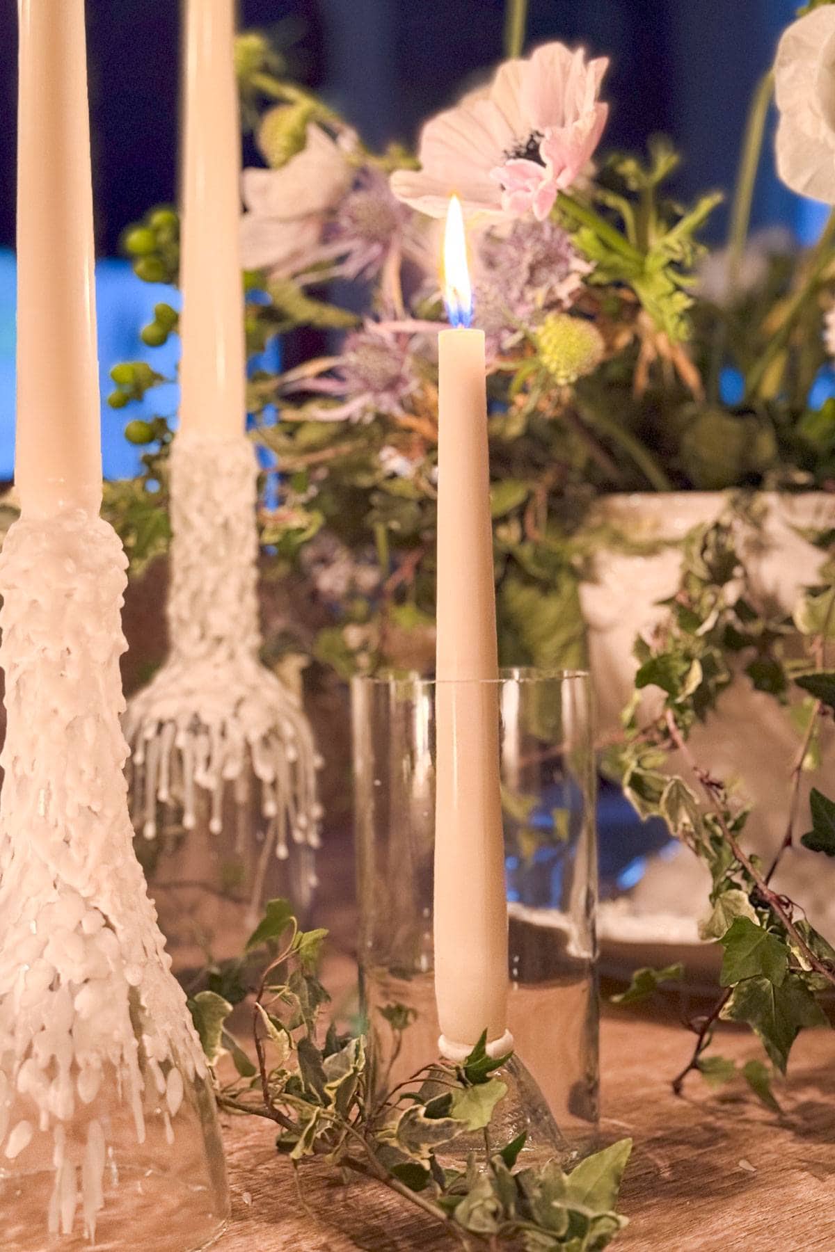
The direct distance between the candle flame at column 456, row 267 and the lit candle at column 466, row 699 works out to 5.1 inches.
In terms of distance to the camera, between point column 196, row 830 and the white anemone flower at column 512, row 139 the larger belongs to point column 196, row 830.
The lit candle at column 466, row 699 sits 23.0 inches from the camera.
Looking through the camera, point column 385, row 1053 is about 25.3 inches away.
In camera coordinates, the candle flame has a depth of 23.9 inches.
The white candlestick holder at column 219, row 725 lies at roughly 30.1 inches from the camera.
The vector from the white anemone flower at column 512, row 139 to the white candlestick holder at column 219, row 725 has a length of 9.6 inches.
